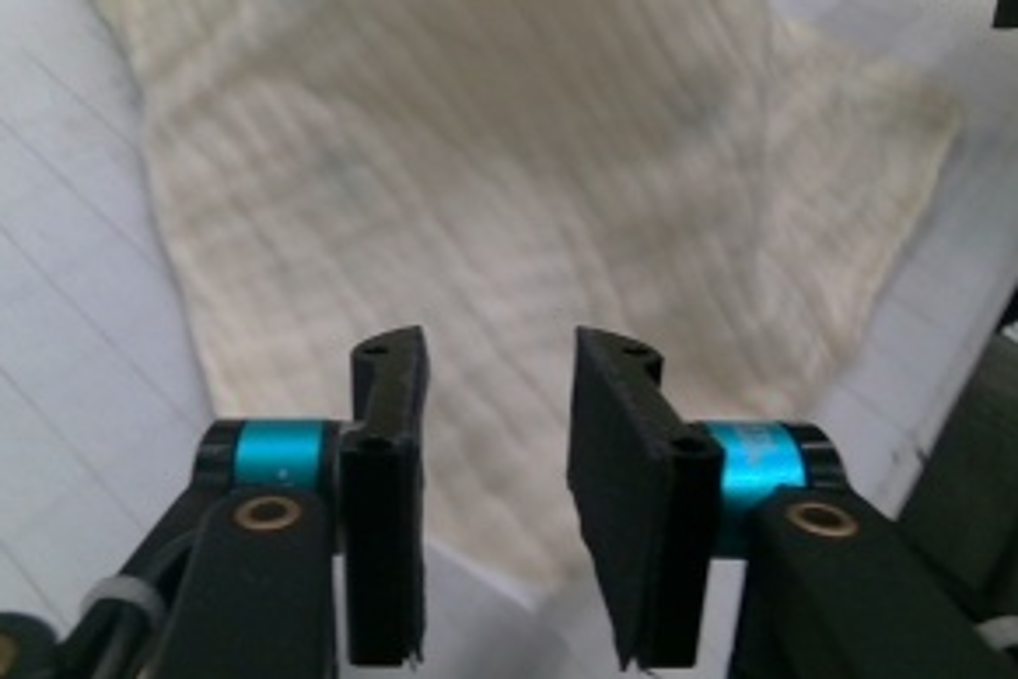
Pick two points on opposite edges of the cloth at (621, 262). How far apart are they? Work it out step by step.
Physical size ≈ 19.5 cm
Edges: (173, 262), (890, 262)
Apparent size = 890 − 173 = 717 px
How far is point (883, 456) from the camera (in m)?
0.177
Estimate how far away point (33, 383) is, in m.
0.155
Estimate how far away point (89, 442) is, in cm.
15.0
